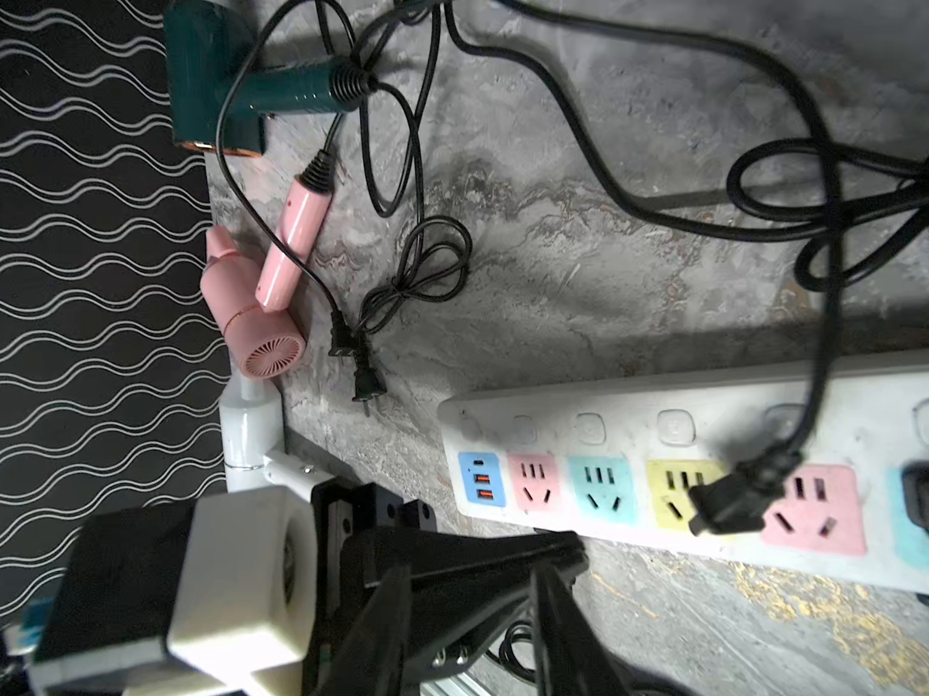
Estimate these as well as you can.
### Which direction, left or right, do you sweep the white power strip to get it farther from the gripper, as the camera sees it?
Right

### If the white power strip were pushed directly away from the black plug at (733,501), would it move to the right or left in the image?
Left

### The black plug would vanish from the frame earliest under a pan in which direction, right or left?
Left

